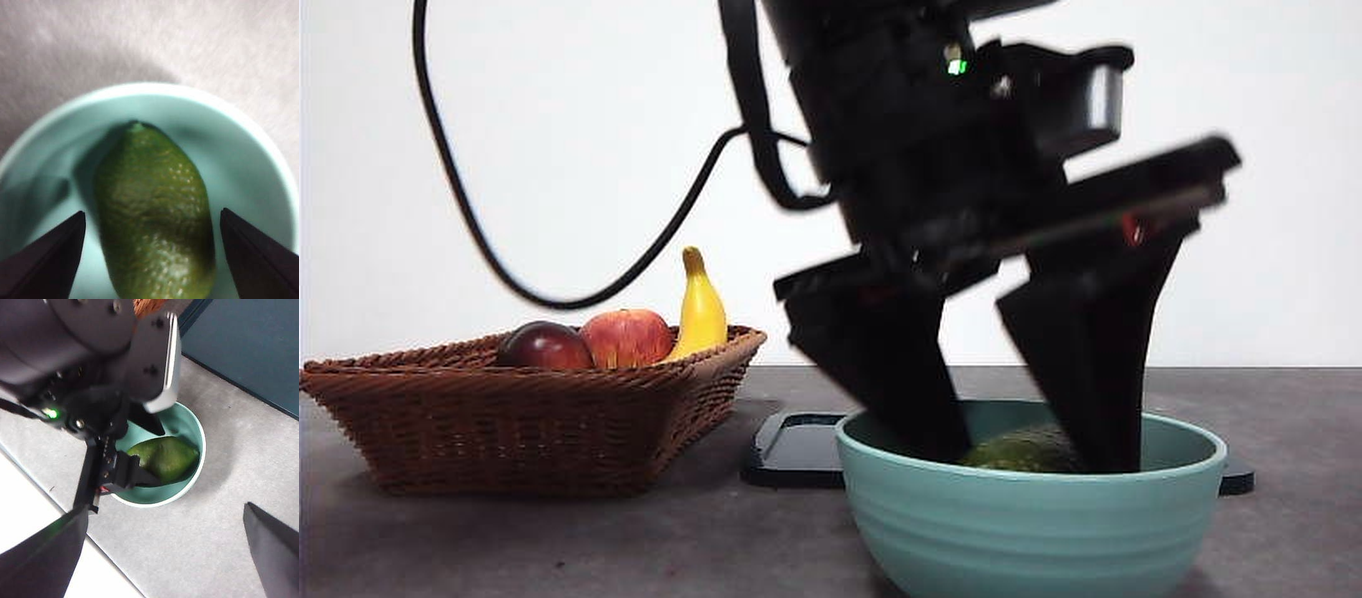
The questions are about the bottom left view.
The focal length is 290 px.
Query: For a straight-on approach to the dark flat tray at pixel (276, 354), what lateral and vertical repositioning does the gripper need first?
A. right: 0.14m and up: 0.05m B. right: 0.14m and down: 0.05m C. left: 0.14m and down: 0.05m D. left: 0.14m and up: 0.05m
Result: A. right: 0.14m and up: 0.05m
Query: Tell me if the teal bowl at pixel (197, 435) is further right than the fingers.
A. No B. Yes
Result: B. Yes
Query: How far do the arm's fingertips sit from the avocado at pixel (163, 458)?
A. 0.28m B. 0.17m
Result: B. 0.17m
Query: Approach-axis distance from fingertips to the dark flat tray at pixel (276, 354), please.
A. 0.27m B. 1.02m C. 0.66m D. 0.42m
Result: A. 0.27m
